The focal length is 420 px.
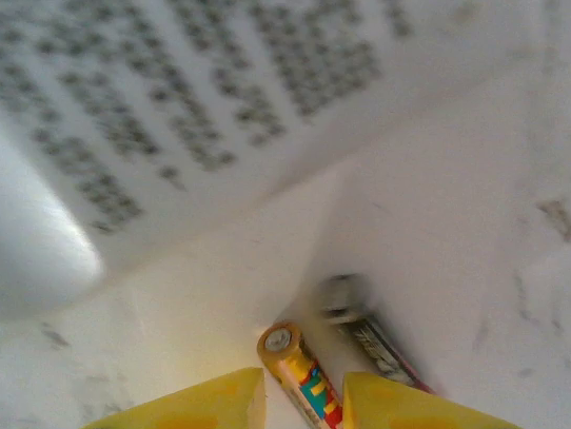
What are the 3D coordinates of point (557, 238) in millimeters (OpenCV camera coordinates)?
(61, 5, 90)

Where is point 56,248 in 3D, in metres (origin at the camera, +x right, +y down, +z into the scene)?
(-0.028, 0.004, 0.052)

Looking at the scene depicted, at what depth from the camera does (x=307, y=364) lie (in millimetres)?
85

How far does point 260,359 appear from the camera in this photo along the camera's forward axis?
9.2 centimetres

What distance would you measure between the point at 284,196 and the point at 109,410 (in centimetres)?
6.3

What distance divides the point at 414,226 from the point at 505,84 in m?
0.030

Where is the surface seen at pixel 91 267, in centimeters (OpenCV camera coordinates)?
(-2.5, 0.7, 5.4)

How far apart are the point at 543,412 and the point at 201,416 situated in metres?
0.109

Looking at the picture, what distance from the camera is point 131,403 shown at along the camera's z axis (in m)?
0.091

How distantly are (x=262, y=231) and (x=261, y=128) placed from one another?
3.1 cm

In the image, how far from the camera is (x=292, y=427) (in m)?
0.104

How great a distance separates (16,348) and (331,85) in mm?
77

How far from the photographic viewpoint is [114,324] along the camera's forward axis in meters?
0.081

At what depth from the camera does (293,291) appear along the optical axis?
0.085 metres

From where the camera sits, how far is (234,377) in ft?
0.272

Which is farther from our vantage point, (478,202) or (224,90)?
(478,202)

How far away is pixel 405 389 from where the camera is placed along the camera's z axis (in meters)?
0.076

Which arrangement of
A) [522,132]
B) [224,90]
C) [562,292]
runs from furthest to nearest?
[562,292] → [522,132] → [224,90]

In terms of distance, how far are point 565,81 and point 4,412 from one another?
0.128 m

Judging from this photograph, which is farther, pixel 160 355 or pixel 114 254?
pixel 160 355

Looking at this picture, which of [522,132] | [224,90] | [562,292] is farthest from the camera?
[562,292]

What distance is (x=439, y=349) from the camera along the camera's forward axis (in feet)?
0.327

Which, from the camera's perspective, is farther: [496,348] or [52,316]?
[496,348]
